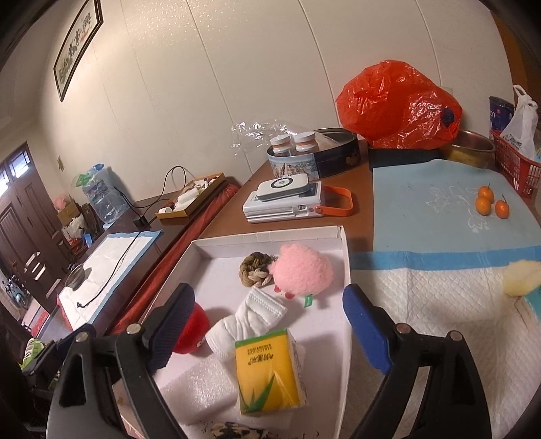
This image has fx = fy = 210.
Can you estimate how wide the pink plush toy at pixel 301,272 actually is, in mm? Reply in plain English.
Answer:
The real width of the pink plush toy at pixel 301,272 is roughly 72 mm.
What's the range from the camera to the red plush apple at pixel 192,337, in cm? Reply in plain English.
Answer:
Measured from the camera, the red plush apple at pixel 192,337 is 20 cm away.
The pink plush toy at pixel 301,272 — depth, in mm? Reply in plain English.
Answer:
Measured from the camera, the pink plush toy at pixel 301,272 is 227 mm away.
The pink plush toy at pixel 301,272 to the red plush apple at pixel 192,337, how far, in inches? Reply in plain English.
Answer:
Measured point to point, the pink plush toy at pixel 301,272 and the red plush apple at pixel 192,337 are 6 in apart.
